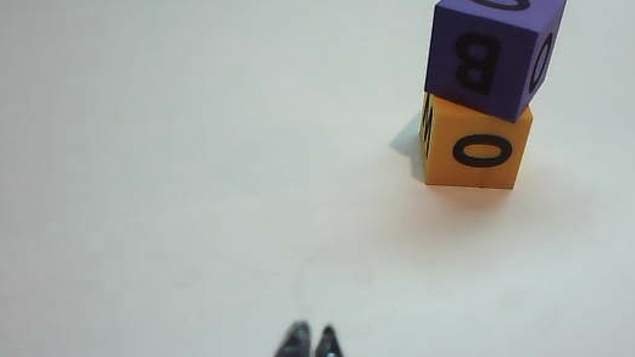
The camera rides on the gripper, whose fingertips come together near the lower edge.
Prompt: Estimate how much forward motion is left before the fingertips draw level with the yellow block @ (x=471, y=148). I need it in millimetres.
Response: 187 mm forward.

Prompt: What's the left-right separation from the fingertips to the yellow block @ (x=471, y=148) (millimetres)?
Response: Should be 62 mm to the right.

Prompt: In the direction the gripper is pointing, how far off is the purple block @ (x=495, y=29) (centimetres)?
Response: Roughly 18.3 cm.

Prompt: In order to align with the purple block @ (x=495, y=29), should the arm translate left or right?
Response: My answer: right.

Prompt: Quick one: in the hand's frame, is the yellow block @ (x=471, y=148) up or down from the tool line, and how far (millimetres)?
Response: It's 73 mm down.

